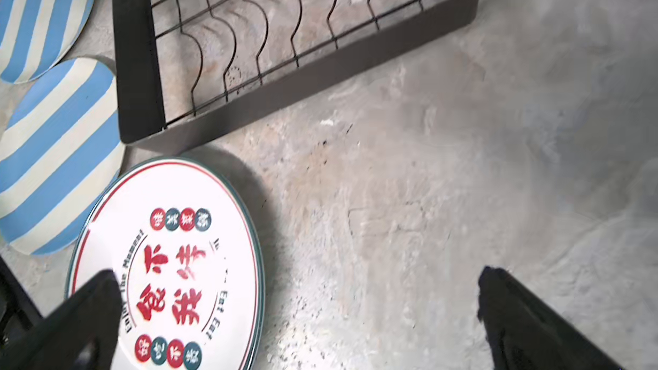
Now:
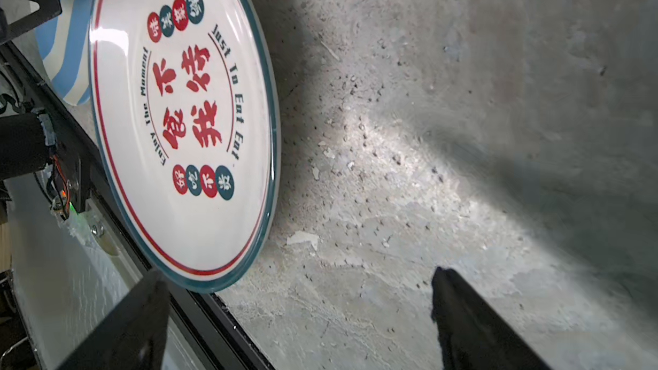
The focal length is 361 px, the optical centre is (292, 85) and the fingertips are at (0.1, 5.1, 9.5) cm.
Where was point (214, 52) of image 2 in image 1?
[210, 255]
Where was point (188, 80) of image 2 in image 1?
[179, 268]
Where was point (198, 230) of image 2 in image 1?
out of view
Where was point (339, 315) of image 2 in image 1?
out of view
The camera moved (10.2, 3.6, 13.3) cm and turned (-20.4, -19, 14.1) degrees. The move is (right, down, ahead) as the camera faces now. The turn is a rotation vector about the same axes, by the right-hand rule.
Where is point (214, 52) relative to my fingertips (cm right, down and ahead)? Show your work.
Match in image 1: (210, 255)
Lens distortion: small
Without the rotation = (210, 255) rotated by (20.4, 19, -14.1) degrees = (358, 114)
Shift in x = 358 - 214 = 144 px
Pixels from centre = 358 - 292 = 66 px
Depth = (focal length * move right - pixels from centre * move ahead) / shift = (361 * 10.2 - 66 * 13.3) / 144 = (3682.2 - 877.8) / 144 = 2804.4 / 144 = 19.5 cm
Right of the camera ≈ -4.2 cm
Down from the camera ≈ -1.6 cm
From the fingertips = (right, down, depth) - fingertips = (-4.2, -1.6, 19.5) - (0.1, 5.1, 9.5) = (-4.3, -6.7, 10.0) cm
Would the fingertips close on that exact spot? no
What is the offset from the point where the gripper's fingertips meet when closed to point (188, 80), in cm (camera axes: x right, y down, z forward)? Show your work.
Match in image 1: (179, 268)
Lens distortion: small
Without the rotation = (179, 268) rotated by (20.4, 19, -14.1) degrees = (334, 128)
Shift in x = 334 - 188 = 146 px
Pixels from centre = 334 - 292 = 42 px
Depth = (focal length * move right - pixels from centre * move ahead) / shift = (361 * 10.2 - 42 * 13.3) / 146 = (3682.2 - 558.6) / 146 = 3123.6 / 146 = 21.4 cm
Right of the camera = (x - centre x) * depth / focal length = (188 - 292) * 21.4 / 361 = -6.2 cm
Down from the camera = (y - centre y) * depth / focal length = (80 - 85) * 21.4 / 361 = -0.3 cm
From the fingertips = (right, down, depth) - fingertips = (-6.2, -0.3, 21.4) - (0.1, 5.1, 9.5) = (-6.3, -5.4, 11.9) cm
Would the fingertips close on that exact spot? no
